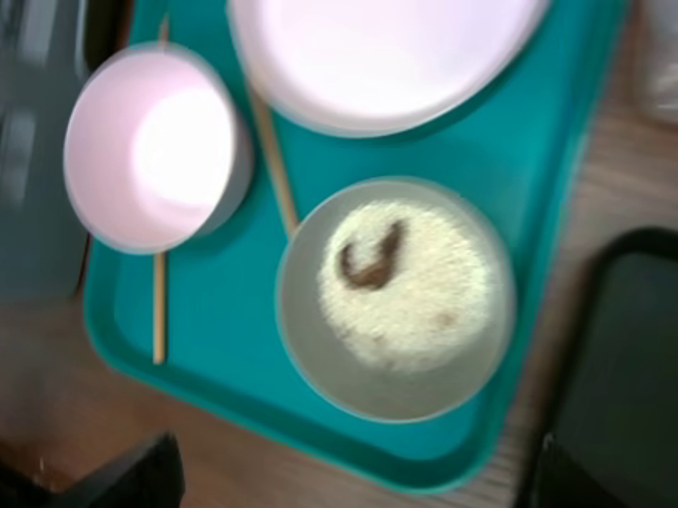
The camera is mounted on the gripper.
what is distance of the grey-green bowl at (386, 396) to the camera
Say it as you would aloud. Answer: twenty-seven centimetres
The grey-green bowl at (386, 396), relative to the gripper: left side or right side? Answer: right
